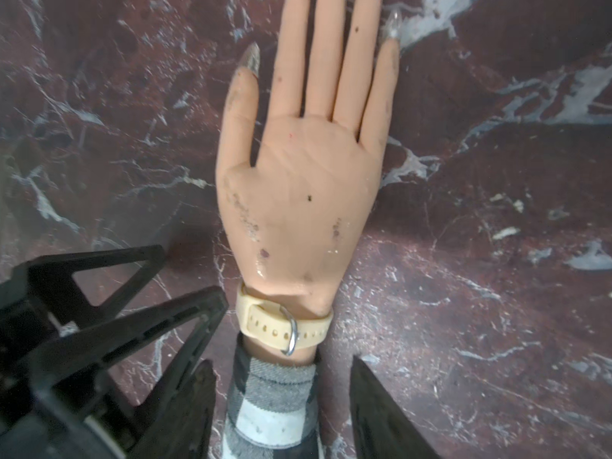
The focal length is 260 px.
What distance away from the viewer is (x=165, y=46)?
18.1 centimetres

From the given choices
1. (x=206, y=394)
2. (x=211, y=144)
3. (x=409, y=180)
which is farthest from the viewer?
(x=211, y=144)

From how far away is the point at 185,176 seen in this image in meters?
0.19

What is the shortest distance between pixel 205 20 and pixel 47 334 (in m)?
0.20

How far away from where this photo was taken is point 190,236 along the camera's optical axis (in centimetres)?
20.0

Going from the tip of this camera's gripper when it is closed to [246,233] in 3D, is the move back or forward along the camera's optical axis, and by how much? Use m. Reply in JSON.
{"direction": "forward", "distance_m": 0.036}

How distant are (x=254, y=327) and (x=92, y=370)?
0.231 ft

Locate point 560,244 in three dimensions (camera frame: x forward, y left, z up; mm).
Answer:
(141, -124, -7)

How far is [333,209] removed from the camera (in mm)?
134

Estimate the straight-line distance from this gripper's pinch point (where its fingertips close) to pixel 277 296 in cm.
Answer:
4.6

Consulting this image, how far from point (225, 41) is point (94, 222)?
19.5cm

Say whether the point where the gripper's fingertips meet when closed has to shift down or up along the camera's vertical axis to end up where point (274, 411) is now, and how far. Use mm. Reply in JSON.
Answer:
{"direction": "down", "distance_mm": 44}

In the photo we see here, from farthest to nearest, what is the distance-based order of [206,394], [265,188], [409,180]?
[409,180], [265,188], [206,394]

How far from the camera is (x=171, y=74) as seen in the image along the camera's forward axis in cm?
18.3

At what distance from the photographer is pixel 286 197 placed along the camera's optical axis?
13.2cm

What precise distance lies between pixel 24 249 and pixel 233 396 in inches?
12.32

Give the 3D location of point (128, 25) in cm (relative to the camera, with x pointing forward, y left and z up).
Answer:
(18.6, 13.9, 14.9)

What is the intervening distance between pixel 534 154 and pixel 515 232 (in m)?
0.04

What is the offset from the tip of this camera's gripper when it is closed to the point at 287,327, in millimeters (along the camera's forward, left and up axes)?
(40, 1, 1)

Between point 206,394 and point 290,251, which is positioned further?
point 290,251

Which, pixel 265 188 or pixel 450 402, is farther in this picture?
pixel 450 402

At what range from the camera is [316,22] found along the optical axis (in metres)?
0.14

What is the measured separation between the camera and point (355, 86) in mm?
136

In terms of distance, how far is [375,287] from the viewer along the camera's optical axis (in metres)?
0.17

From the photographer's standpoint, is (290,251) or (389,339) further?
(389,339)

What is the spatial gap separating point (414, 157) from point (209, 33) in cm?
15.6

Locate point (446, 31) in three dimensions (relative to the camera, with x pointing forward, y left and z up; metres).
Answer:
(0.138, -0.071, 0.094)
